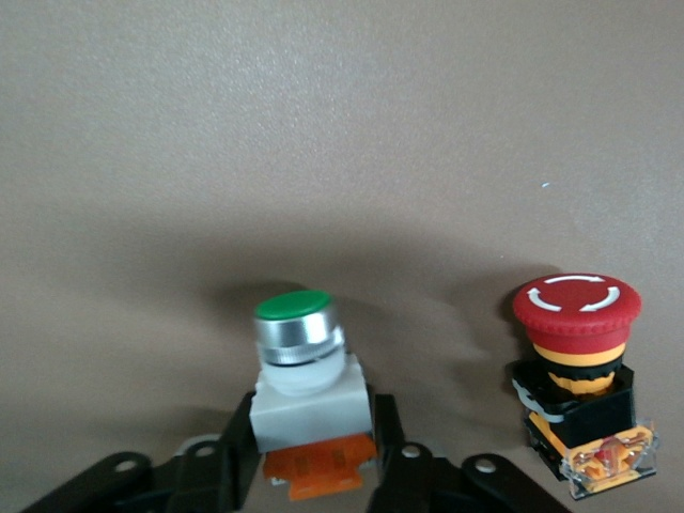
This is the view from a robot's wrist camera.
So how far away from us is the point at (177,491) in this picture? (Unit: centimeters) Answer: 9 cm.
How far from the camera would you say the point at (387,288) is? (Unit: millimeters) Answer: 152 mm.
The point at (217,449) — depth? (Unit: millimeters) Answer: 118 mm.
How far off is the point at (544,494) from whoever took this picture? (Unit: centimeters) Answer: 10 cm.
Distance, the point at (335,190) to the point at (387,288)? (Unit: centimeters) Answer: 4 cm.
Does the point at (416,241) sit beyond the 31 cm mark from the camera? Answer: No.
